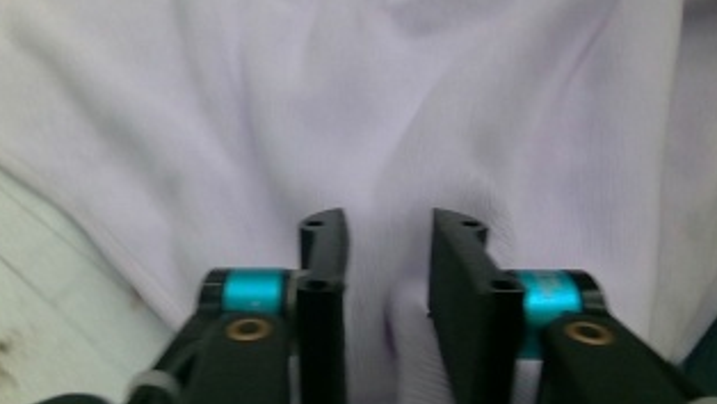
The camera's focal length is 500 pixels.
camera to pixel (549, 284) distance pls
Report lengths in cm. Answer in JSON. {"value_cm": 8.2}
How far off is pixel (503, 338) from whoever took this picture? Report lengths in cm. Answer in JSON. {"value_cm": 7.8}
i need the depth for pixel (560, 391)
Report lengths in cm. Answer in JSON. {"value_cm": 6.6}
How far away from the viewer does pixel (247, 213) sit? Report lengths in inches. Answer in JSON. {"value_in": 7.3}
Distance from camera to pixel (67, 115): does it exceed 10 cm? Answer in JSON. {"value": true}
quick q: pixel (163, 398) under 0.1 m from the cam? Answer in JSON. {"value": true}
